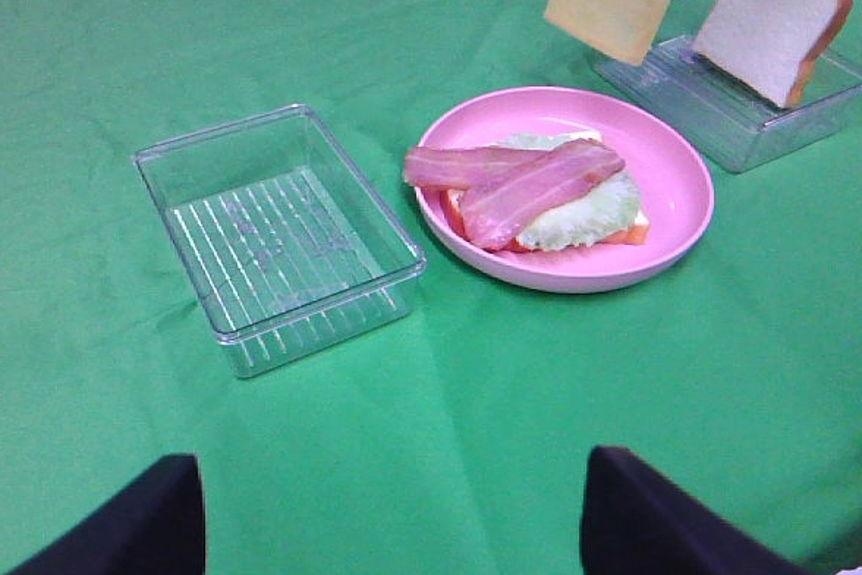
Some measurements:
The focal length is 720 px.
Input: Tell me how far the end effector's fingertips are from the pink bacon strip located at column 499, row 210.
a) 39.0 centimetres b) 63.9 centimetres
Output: a)
